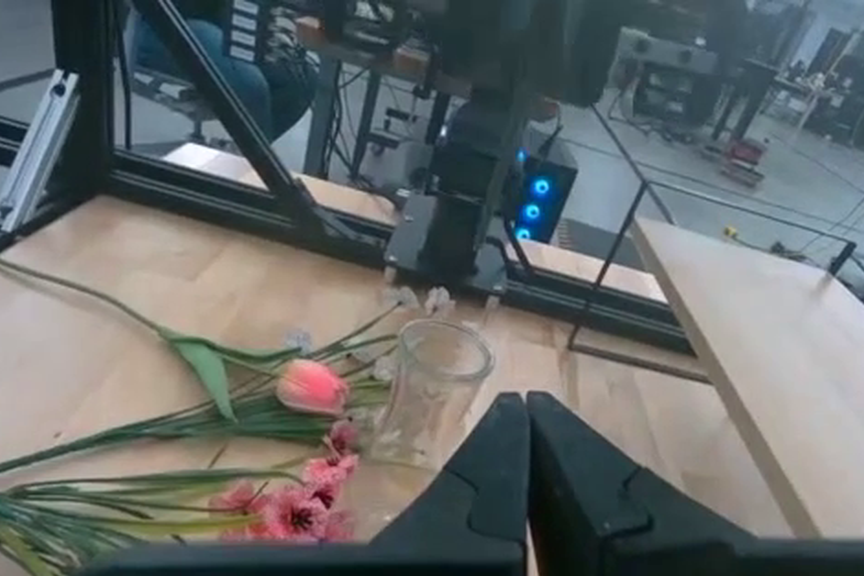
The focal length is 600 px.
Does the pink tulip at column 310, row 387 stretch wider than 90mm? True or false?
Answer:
false
